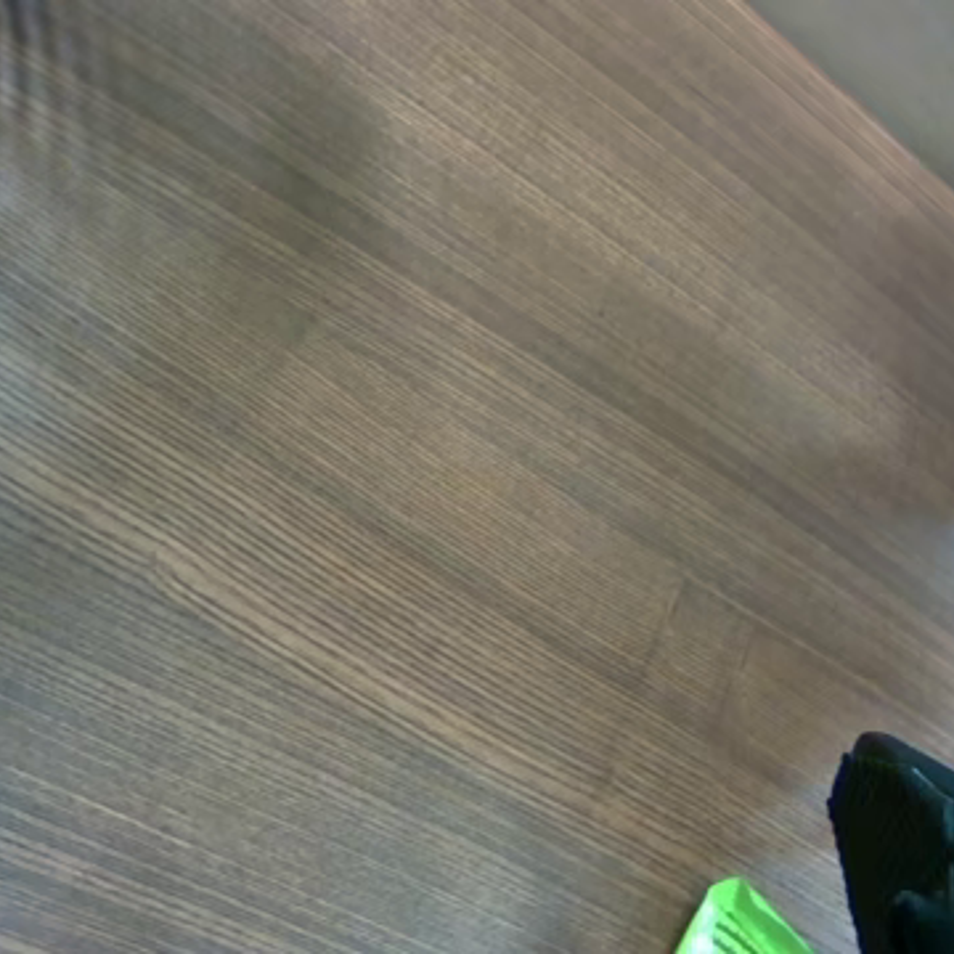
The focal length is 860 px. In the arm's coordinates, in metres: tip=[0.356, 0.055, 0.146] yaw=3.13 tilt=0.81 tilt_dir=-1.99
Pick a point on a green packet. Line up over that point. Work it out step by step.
Green packet: pixel (732, 912)
Going straight down, the gripper lands at: (185, 744)
Offset right in the picture ≈ 0.171 m
Offset up in the picture ≈ -0.052 m
Picture right, in the arm's axes = (cos(yaw), sin(yaw)) = (cos(3.13), sin(3.13)) = (-1.000, 0.012)
Picture up, in the arm's axes = (-sin(yaw), cos(yaw)) = (-0.012, -1.000)
Move = offset right * picture right + offset up * picture up = 0.171 * (-1.000, 0.012) + (-0.052) * (-0.012, -1.000) = (-0.170, 0.054) m
Target = tip + move = (0.356, 0.055) + (-0.170, 0.054) = (0.186, 0.109) m
Distance to move = sqrt((-0.170)^2 + 0.054^2) = 0.178 m
Already lined up (within 0.02 m)? 0.178 >= 0.02, so no
